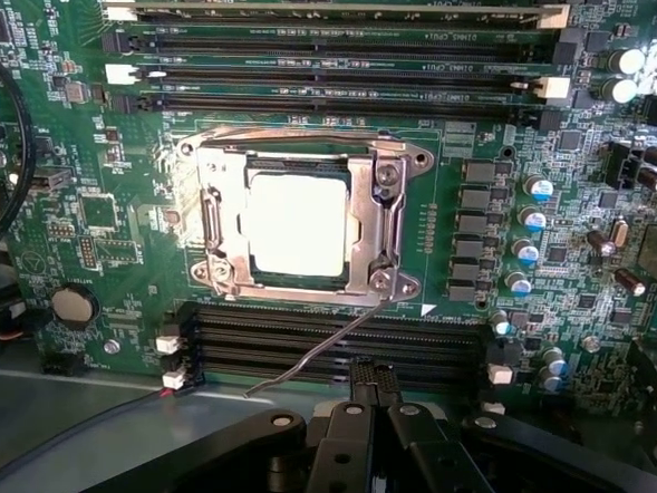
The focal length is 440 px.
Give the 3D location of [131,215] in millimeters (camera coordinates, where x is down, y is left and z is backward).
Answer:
(-14, 87, -195)

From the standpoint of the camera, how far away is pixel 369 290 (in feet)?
0.623

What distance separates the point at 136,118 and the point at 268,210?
0.065 m

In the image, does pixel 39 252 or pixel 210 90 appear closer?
pixel 210 90

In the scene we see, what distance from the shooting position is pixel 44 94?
0.584 feet

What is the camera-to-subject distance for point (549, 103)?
15.0 cm

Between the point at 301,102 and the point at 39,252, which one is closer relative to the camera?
the point at 301,102

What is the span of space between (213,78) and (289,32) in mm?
33

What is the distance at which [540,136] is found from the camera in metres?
0.159

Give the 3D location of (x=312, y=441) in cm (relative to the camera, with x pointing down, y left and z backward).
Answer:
(4.5, 0.4, -10.2)

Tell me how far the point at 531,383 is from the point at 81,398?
216 mm

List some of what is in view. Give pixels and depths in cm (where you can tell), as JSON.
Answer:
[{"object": "thin wire lever", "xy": [335, 338]}, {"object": "cpu", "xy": [300, 224], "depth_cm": 17.7}, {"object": "green motherboard", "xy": [94, 205], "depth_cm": 19.5}]

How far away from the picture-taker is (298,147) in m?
0.170

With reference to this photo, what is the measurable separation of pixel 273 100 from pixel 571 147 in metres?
0.112

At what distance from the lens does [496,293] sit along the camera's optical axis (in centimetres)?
18.7

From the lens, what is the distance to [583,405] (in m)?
0.204

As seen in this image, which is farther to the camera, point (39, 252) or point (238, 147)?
point (39, 252)

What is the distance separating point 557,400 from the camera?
203mm
